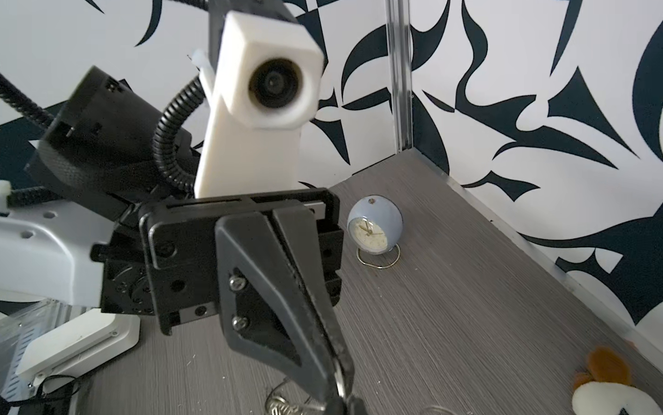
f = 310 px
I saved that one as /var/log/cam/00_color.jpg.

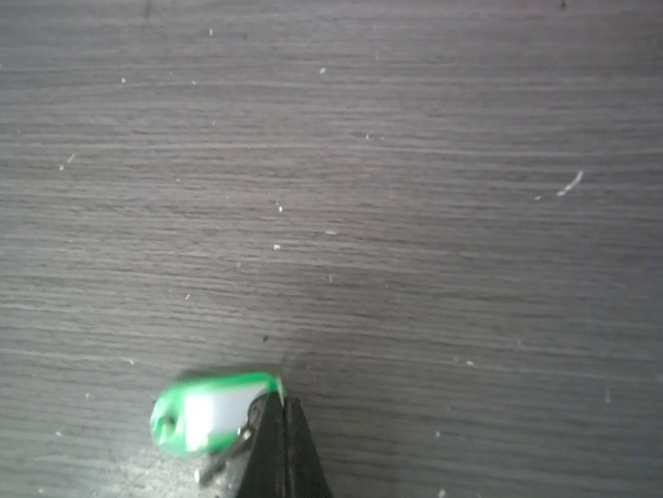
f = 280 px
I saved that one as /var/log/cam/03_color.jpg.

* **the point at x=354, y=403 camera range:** 0.102 m
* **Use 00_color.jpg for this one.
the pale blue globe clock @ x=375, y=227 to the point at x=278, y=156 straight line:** 0.336 m
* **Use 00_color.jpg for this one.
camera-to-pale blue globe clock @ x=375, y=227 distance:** 0.473 m
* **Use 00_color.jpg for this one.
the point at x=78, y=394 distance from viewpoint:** 0.487 m
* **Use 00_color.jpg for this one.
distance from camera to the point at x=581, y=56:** 0.343 m
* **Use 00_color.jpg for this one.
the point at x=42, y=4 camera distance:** 0.446 m
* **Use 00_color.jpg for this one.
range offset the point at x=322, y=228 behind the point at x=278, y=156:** 0.032 m
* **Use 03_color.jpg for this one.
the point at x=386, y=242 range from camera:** 0.111 m
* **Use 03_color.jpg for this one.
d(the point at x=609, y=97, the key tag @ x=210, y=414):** 0.184 m
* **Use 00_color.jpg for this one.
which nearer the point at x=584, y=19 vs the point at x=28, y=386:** the point at x=584, y=19
